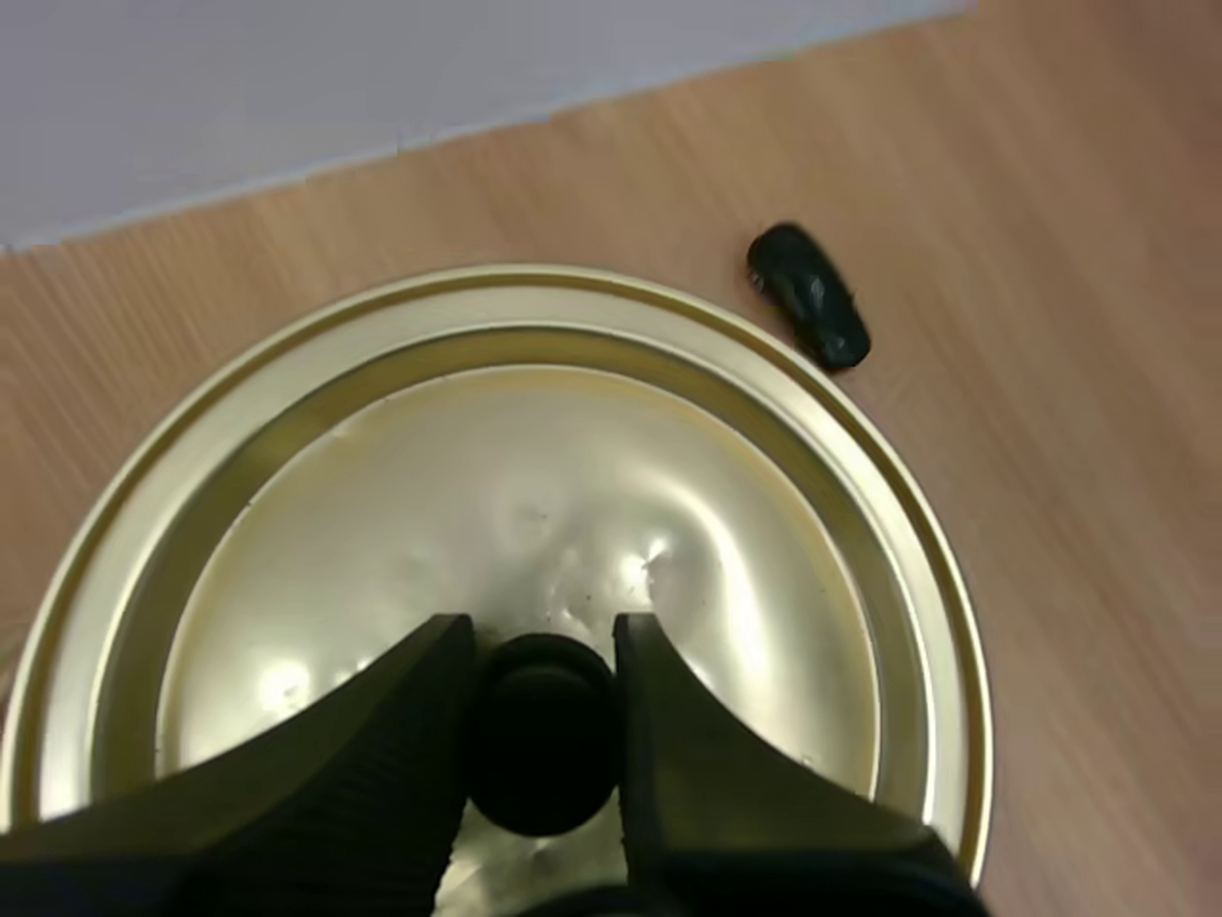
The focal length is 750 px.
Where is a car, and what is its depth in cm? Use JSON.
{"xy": [808, 295], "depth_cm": 30.5}
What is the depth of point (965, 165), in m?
0.373
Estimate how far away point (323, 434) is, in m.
0.148
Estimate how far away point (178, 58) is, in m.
0.284
